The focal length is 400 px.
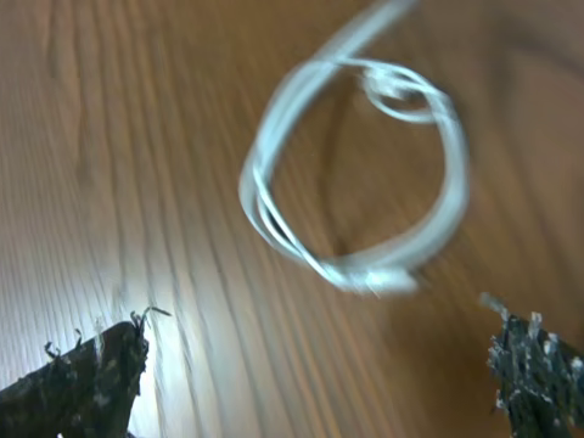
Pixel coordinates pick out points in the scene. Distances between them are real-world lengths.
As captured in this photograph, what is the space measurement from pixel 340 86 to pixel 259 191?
0.237 ft

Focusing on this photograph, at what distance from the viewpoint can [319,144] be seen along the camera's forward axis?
20.9 cm

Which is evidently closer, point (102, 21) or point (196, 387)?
point (196, 387)

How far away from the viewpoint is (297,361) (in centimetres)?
18.6

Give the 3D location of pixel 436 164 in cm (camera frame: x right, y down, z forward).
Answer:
(7.2, -2.7, 19.4)

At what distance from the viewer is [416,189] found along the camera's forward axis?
0.633 feet

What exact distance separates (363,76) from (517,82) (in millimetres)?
79

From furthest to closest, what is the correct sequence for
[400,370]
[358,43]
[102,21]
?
[102,21], [358,43], [400,370]

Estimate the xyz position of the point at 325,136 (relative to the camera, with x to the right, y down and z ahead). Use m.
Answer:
(0.018, -0.044, 0.210)

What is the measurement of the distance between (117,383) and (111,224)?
0.16 meters

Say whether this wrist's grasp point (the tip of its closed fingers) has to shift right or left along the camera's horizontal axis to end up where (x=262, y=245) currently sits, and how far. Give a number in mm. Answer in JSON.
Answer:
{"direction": "left", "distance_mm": 19}

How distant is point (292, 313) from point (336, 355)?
0.093 ft

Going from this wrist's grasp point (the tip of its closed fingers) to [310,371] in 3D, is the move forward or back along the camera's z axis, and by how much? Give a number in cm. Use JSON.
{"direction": "forward", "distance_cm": 8.8}

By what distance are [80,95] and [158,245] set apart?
0.375ft

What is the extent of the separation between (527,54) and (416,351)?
6.35 inches

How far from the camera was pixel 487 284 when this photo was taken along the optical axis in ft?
0.58

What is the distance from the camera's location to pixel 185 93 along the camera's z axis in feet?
0.77

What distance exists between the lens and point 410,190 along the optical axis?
19.4 centimetres

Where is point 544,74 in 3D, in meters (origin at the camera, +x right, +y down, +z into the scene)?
(0.129, -0.073, 0.193)

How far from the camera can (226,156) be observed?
0.717 feet

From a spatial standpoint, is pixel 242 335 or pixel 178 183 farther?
pixel 178 183

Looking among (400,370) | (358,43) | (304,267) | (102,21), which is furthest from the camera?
(102,21)

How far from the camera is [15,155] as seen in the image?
0.25 meters

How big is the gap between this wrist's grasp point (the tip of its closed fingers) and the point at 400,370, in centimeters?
9.8

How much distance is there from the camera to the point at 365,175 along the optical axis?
20.0cm

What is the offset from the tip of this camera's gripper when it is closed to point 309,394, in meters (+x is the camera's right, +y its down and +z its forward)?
(0.004, 0.046, 0.086)
